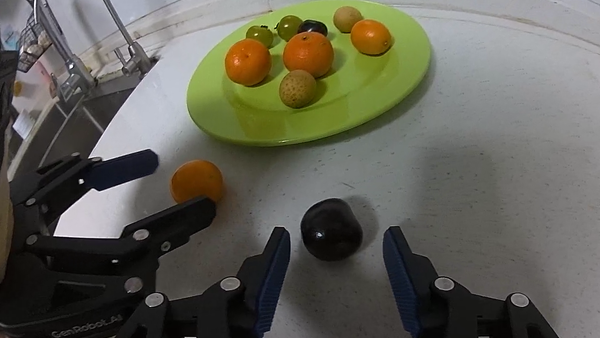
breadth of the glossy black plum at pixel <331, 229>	27 millimeters.
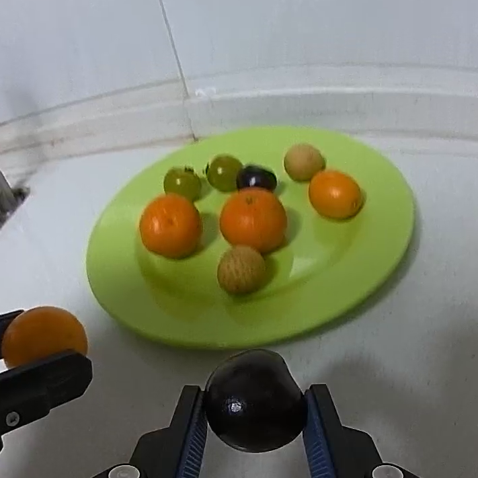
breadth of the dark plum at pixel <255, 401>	26 millimeters.
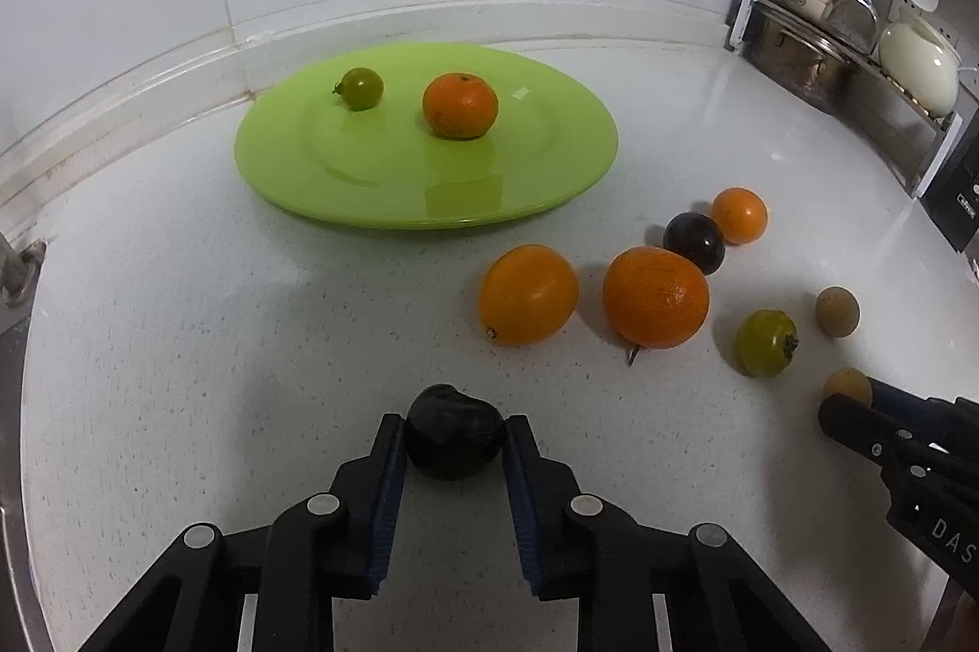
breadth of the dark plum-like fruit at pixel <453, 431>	27 millimeters.
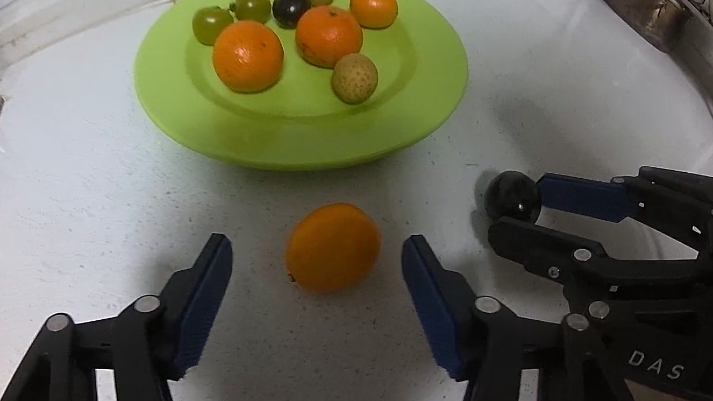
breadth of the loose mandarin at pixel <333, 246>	37 millimeters.
